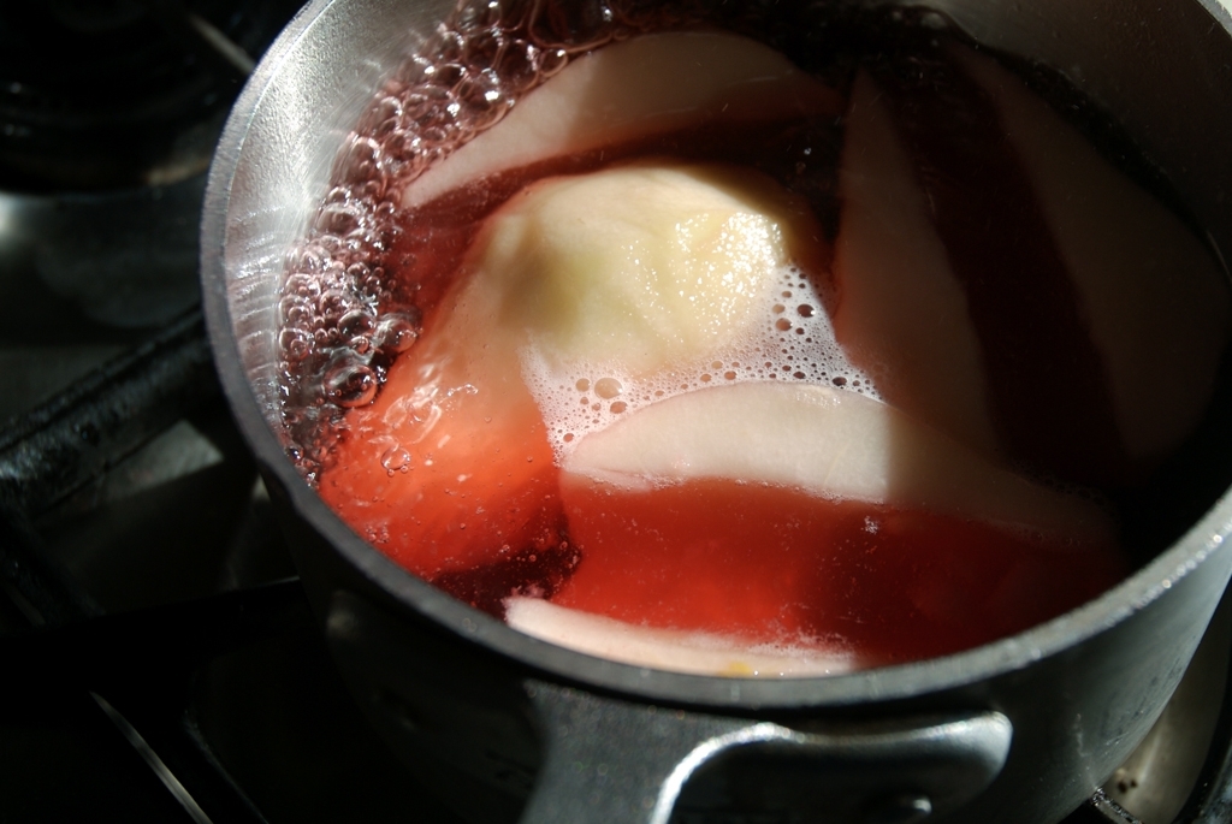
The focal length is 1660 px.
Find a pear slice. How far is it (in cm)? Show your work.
Pixel: (824, 456)
Endpoints: (584, 438), (1106, 515)
Size in the image = sqrt((1106 - 584)**2 + (515 - 438)**2) = 528 px
Physical size ~ 7.5 cm
Depth = focal length * physical size / size in the image = 1660 * 7.5 / 528 = 23.6 cm
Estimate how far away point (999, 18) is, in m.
0.282
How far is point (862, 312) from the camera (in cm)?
26.0
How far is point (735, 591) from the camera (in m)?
0.226
